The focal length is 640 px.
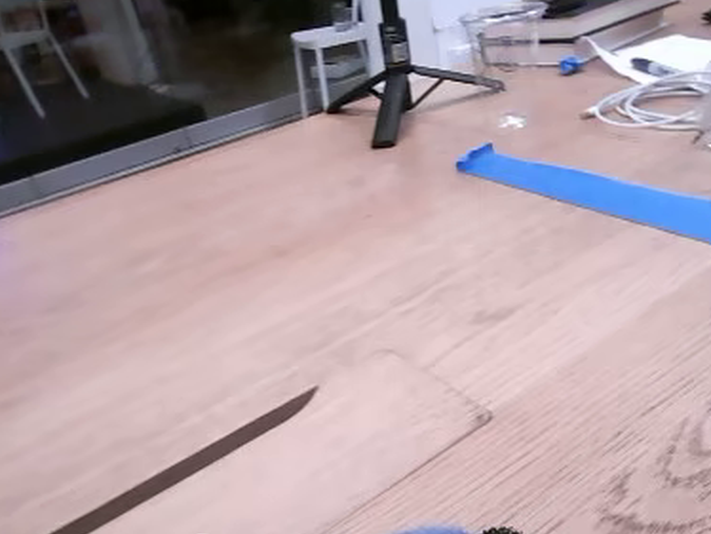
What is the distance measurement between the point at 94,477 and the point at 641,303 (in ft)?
1.030

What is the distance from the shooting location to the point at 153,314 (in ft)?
1.586

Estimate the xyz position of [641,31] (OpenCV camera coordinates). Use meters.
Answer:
(0.426, -0.348, 0.989)

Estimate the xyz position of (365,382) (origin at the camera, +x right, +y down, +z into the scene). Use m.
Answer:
(0.006, 0.064, 0.353)

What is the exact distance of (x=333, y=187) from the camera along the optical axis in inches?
26.41

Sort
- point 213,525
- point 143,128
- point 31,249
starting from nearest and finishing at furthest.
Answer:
point 213,525, point 31,249, point 143,128

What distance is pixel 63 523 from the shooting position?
0.980 ft

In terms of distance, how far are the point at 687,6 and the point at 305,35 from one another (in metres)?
3.128

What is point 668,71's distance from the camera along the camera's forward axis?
0.769 meters

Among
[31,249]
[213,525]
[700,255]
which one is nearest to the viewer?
[213,525]

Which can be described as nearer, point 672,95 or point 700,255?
point 700,255

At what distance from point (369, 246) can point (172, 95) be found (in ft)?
11.981

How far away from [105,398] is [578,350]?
0.910 ft

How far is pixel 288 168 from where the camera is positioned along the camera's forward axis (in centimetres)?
76.2

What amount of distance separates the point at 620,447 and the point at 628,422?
0.056 feet

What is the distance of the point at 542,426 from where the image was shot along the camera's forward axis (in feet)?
0.959

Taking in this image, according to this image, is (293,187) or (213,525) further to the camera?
(293,187)

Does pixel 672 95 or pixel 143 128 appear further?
pixel 143 128

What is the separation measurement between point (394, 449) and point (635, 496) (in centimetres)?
10.7

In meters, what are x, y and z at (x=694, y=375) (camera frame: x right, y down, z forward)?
(0.164, 0.052, 0.302)

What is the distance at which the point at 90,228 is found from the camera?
685 millimetres

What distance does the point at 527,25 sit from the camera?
3.072 feet

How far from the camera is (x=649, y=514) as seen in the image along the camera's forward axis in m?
0.235
